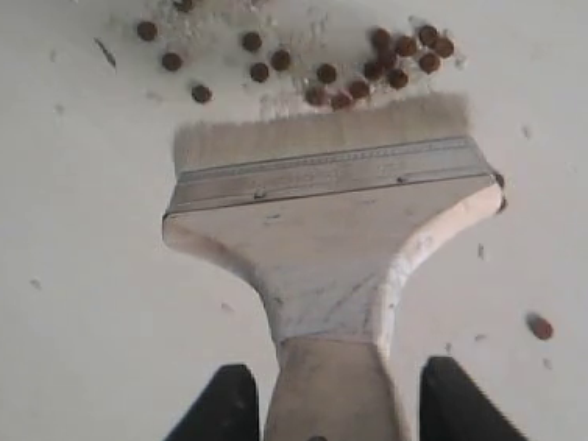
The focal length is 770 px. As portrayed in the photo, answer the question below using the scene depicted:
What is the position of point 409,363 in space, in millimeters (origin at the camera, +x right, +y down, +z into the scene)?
(47, 59, 315)

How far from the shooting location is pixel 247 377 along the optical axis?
0.374 feet

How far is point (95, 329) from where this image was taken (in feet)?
1.145

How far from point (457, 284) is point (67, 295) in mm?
173

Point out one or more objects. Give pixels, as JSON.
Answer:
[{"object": "paint brush", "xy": [328, 197]}]

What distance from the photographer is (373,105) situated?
30.8 centimetres

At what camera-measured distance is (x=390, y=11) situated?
0.302m

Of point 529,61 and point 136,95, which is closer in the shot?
point 529,61

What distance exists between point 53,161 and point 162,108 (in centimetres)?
5.7

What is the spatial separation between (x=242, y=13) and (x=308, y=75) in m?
0.038

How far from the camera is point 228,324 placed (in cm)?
33.3

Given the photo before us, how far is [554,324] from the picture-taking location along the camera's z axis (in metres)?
0.299

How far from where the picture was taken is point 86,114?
1.110 feet

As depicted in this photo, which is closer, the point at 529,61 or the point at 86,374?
the point at 529,61

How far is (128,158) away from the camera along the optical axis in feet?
1.101

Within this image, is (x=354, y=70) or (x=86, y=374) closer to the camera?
(x=354, y=70)

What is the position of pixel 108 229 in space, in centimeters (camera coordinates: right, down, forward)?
(-8.1, 0.4, 34.2)

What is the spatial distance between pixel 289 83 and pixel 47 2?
0.113 meters
